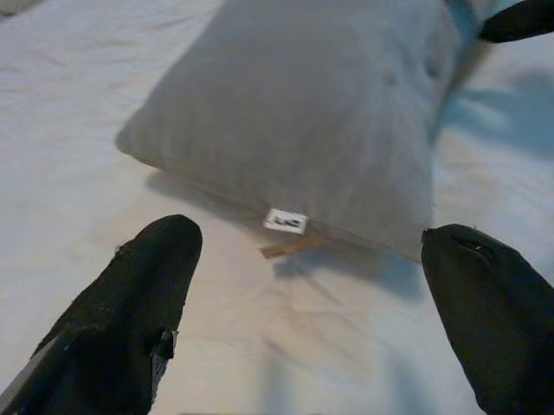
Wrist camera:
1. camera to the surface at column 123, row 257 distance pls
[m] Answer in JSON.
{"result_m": 0.075}
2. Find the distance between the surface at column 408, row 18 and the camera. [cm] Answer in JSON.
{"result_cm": 23.1}
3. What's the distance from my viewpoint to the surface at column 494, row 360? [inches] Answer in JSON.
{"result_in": 2.7}
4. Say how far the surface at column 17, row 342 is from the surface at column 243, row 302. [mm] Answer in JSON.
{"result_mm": 199}
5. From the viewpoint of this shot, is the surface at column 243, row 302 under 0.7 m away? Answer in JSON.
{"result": true}
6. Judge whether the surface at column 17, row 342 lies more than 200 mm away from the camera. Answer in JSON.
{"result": true}
